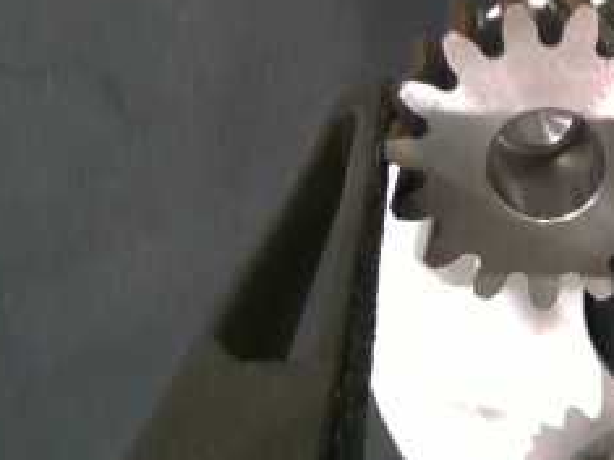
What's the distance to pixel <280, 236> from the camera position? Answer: Approx. 9.3 centimeters.
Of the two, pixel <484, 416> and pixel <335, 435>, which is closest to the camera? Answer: Pixel <335, 435>.
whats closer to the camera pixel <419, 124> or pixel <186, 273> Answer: Pixel <419, 124>.
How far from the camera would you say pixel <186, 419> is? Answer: Approx. 7.7 centimeters.
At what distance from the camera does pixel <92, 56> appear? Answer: Approx. 17.2 centimeters.
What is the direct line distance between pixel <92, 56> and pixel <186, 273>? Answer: Approx. 4.6 centimeters.
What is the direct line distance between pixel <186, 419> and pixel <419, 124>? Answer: Approx. 5.2 centimeters.
